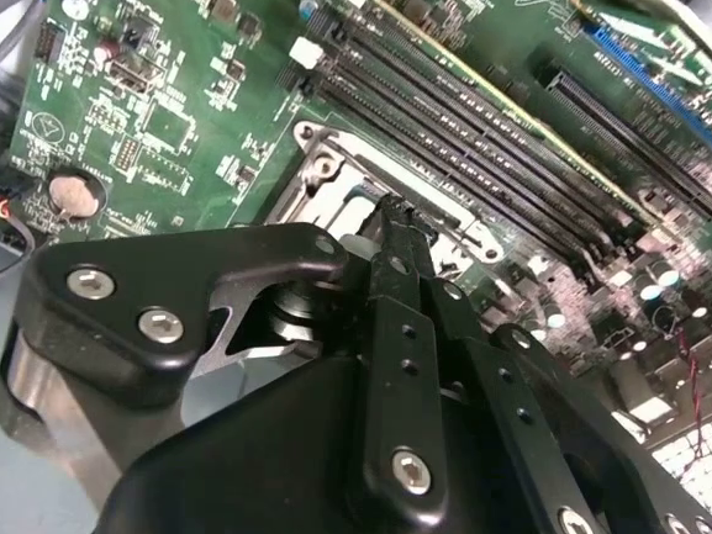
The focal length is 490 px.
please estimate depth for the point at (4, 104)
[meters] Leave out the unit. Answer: 0.198
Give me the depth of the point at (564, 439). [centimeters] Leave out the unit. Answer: 9.8
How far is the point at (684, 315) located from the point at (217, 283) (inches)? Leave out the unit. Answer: 8.6
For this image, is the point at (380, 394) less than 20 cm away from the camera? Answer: Yes
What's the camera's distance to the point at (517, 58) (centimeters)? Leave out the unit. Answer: 16.6
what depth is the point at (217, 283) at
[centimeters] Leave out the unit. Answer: 8.4
